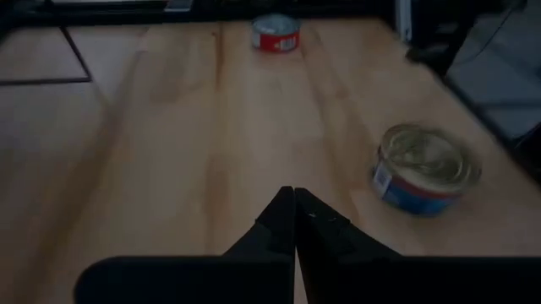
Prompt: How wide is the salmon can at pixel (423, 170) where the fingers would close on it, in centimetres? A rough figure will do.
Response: ~8 cm

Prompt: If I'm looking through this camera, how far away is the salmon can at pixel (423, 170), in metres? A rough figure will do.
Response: ~0.24 m

